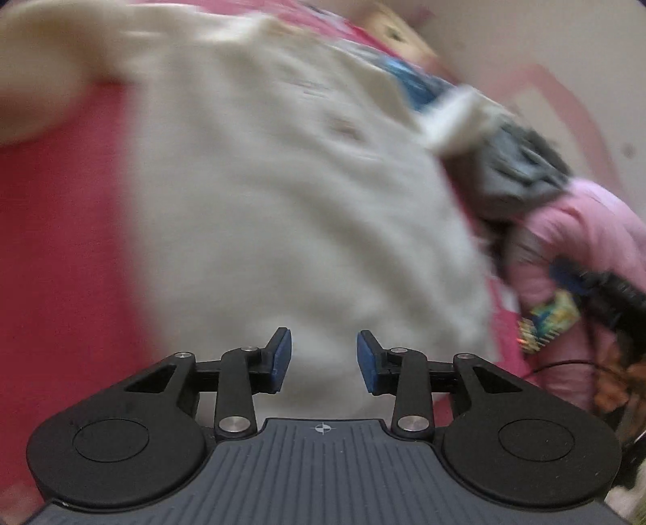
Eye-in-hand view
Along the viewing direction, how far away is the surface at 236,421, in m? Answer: Somewhere near 0.064 meters.
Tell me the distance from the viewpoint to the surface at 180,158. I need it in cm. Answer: 20.2 centimeters or so.
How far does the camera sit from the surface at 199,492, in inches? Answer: Around 1.6 inches.
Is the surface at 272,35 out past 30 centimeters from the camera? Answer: yes
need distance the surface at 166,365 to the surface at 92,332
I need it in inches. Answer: 3.9 inches
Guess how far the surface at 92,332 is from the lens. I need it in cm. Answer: 13.6 centimeters.
